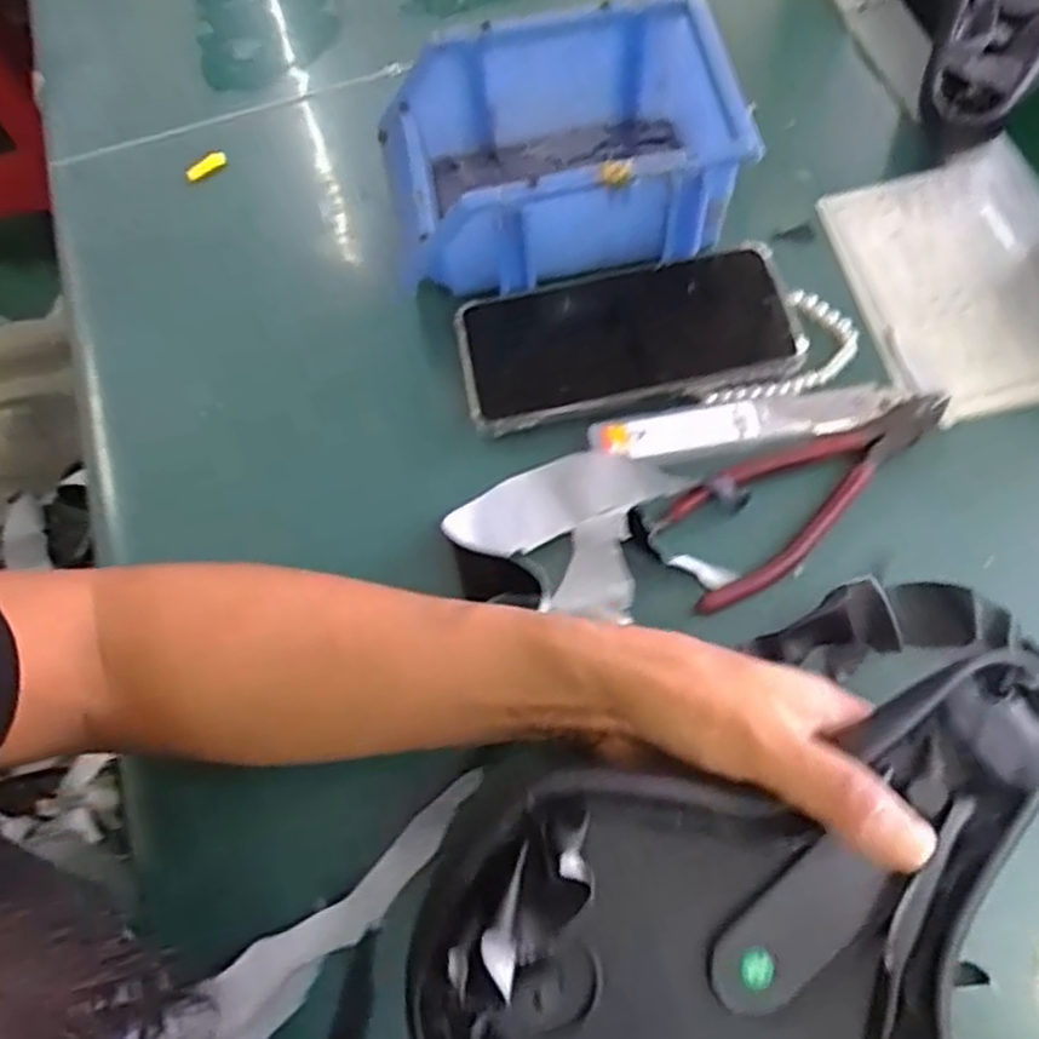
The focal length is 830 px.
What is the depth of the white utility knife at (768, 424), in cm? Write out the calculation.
Opposite edges: (589, 442), (906, 399)
Physical span across the line of sight ≈ 15.4 cm
Span in pixels = √((906 − 589)² + (442 − 399)²) = 320 px
Depth = focal length × physical span / span in pixels = 830 × 15.4 / 320 = 39.9 cm
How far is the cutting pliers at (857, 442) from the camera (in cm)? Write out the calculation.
Opposite edges: (670, 525), (931, 396)
Physical span across the line of sight ≈ 13.6 cm
Span in pixels = √((931 − 670)² + (525 − 396)²) = 291 px
Depth = focal length × physical span / span in pixels = 830 × 13.6 / 291 = 38.8 cm
